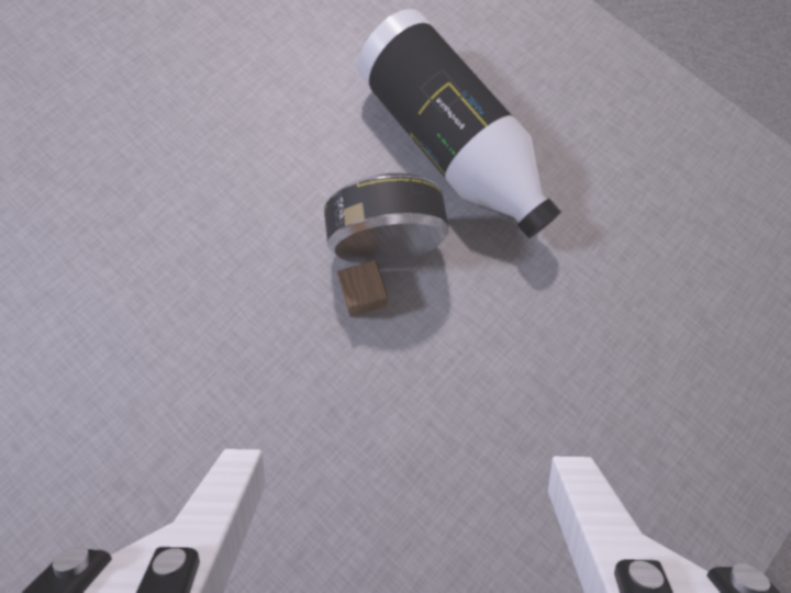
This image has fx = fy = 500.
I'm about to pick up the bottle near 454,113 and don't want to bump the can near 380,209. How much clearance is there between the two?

2 cm

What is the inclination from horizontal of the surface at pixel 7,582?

0 degrees

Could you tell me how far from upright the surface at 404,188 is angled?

74 degrees

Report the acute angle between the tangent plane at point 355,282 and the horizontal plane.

0 degrees

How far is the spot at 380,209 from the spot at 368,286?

7 cm

